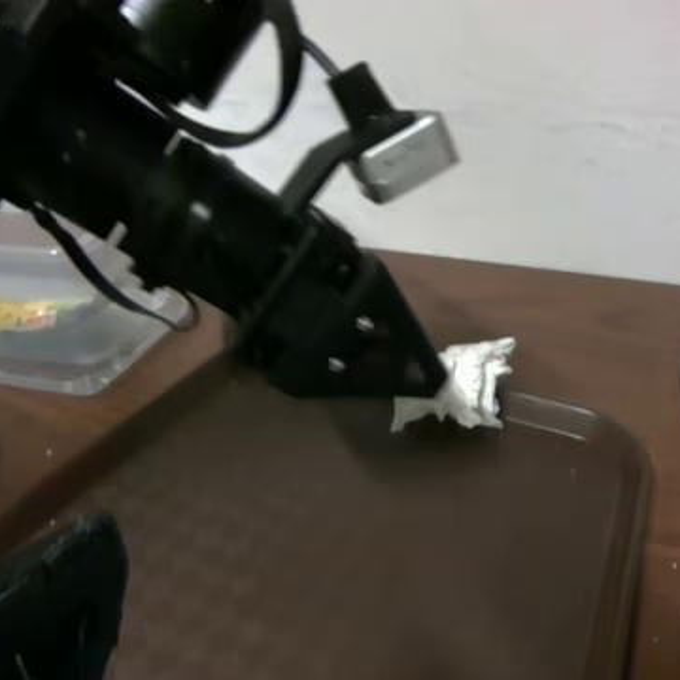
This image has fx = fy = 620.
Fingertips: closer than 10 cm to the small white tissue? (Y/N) N.
